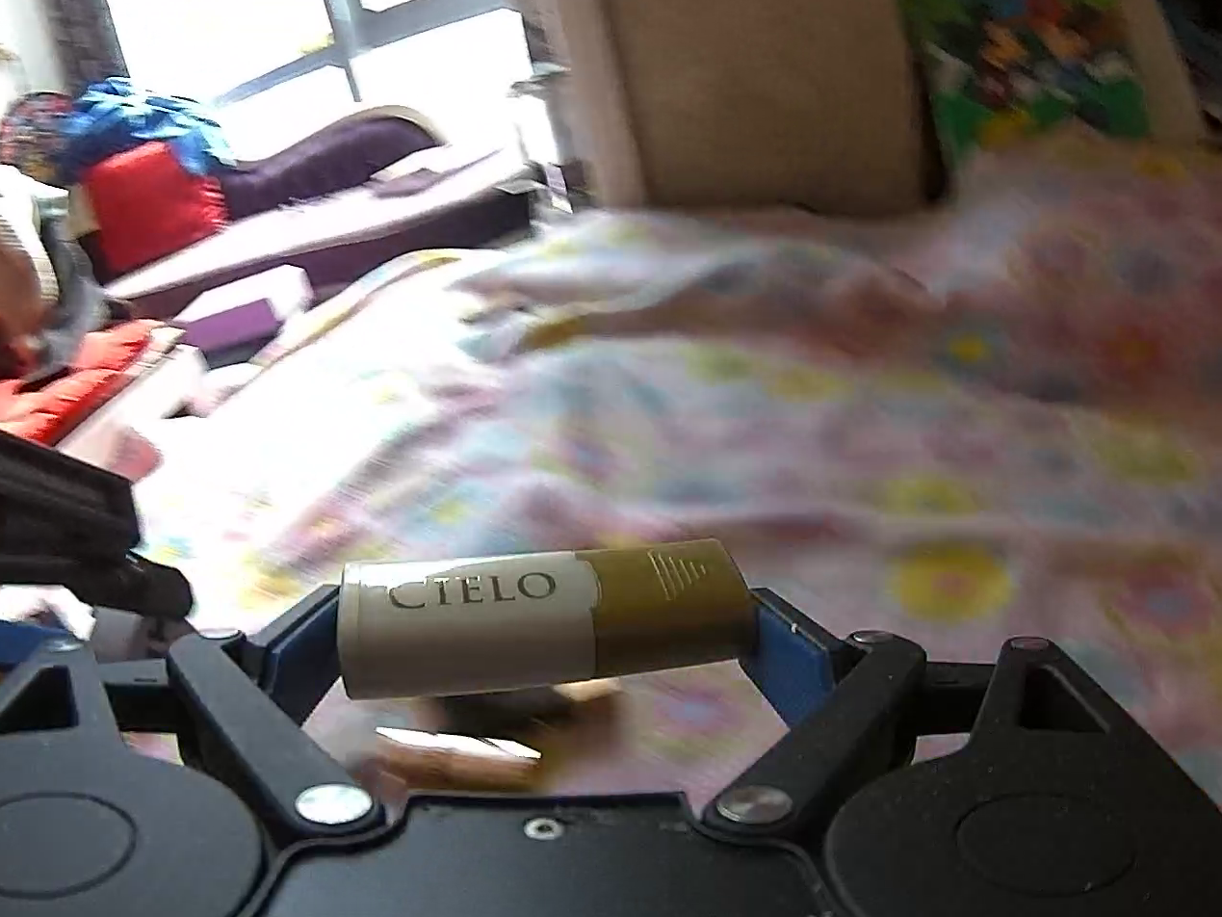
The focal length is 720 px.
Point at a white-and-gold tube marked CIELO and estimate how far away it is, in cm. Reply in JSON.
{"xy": [541, 615], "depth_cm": 11.9}
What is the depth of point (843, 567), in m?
0.326
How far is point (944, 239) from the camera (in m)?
0.540
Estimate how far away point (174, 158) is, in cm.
180.6
